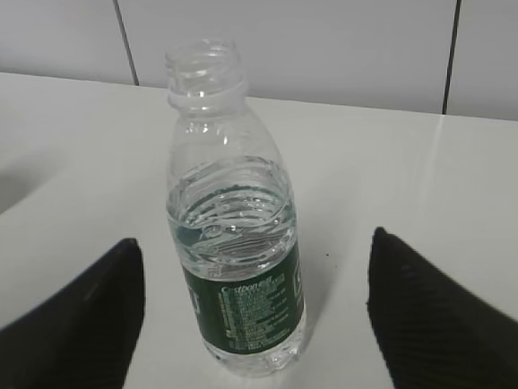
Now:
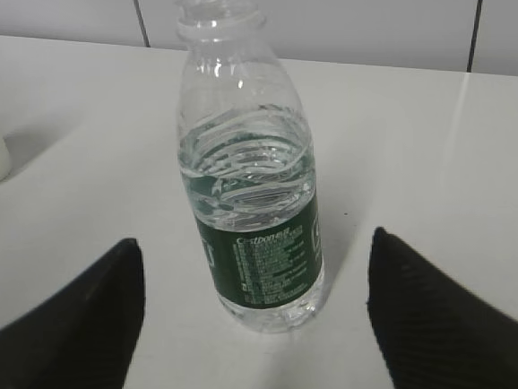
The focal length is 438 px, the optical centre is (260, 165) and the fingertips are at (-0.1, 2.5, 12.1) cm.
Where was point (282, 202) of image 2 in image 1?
[265, 251]
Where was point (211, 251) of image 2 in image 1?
[196, 298]
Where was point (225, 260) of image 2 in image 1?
[210, 307]
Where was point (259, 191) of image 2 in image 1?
[243, 241]
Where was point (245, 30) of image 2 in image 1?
[230, 99]
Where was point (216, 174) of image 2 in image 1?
[202, 225]
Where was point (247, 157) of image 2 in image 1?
[232, 207]
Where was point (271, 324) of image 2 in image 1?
[254, 369]
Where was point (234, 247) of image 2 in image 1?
[219, 296]
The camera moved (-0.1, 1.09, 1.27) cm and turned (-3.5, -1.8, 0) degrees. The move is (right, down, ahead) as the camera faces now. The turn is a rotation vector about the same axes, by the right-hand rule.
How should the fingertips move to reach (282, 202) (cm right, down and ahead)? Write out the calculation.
Same point in image 1: (265, 251)
Lens distortion: small
Without the rotation = (265, 251) rotated by (3.5, 1.8, 0) degrees = (279, 224)
Disparity in y = 224 - 202 = 22 px
Pixels from centre = 224 - 165 = 59 px
Depth = (focal length × move down - pixels from centre × move ahead) / disparity = (438 × 1.09 - 59 × 1.27) / 22 = (477.42 - 74.93) / 22 = 402.49 / 22 = 18.3 cm
Right of the camera = (x - centre x) × depth / focal length = (282 - 260) × 18.3 / 438 = 0.9 cm
Down from the camera = (y - centre y) × depth / focal length = (202 - 165) × 18.3 / 438 = 1.5 cm
From the fingertips = (right, down, depth) - fingertips = (0.9, 1.5, 18.3) - (-0.1, 2.5, 12.1) = (1.0, -1.0, 6.2) cm
Between the fingers? no
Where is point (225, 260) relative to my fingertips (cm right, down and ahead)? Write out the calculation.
Same point in image 1: (210, 307)
Lens distortion: small, but there's too little parallax to triangulate reliably
Depth ≈ 20.2 cm
Right of the camera = (x - centre x) × depth / focal length = (225 - 260) × 20.2 / 438 = -1.6 cm
Down from the camera = (y - centre y) × depth / focal length = (260 - 165) × 20.2 / 438 = 4.4 cm
From the fingertips = (right, down, depth) - fingertips = (-1.6, 4.4, 20.2) - (-0.1, 2.5, 12.1) = (-1.5, 1.9, 8.1) cm
Between the fingers? no
